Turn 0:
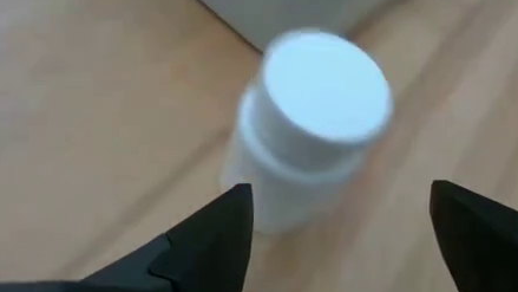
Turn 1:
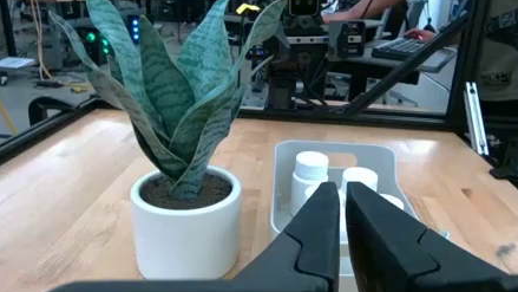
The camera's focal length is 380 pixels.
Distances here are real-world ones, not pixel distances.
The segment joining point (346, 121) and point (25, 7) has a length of 4.07 metres.
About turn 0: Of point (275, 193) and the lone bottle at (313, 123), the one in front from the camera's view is the lone bottle at (313, 123).
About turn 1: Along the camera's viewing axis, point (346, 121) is 0.77 metres out.
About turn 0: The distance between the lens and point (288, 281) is 0.14 metres.
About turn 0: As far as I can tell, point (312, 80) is 0.09 metres from the camera.
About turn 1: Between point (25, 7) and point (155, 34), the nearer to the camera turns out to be point (155, 34).
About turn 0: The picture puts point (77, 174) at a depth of 0.14 metres.
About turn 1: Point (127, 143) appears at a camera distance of 0.63 metres.
